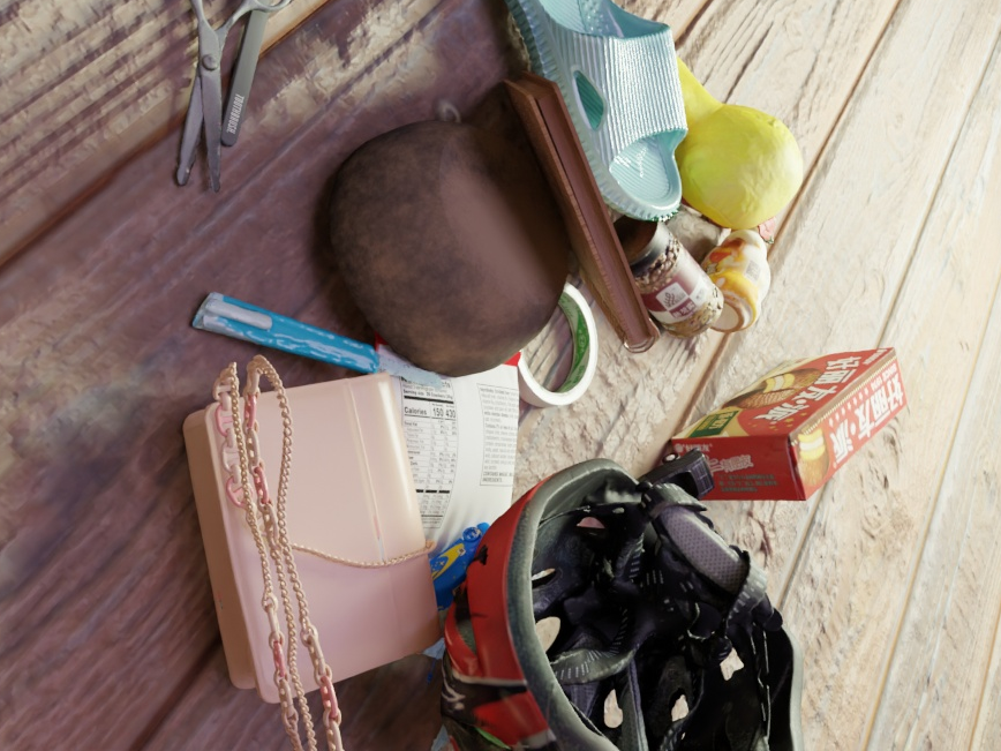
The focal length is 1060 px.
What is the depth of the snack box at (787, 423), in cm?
93.8
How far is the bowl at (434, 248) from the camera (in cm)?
65.4
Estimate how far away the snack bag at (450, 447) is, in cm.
66.4
